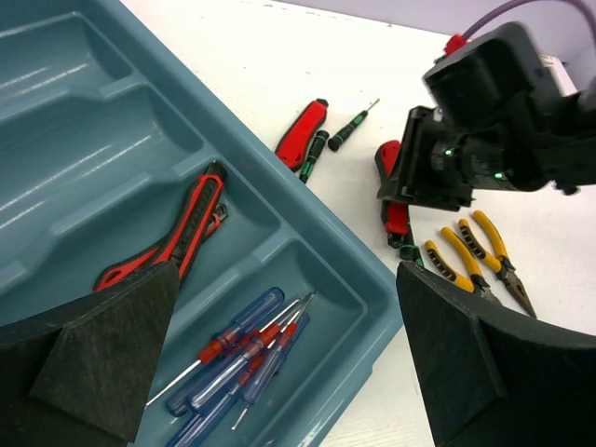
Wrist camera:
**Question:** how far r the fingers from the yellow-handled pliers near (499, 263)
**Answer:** 0.436 m.

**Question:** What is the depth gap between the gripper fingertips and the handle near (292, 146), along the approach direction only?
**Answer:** 0.289 m.

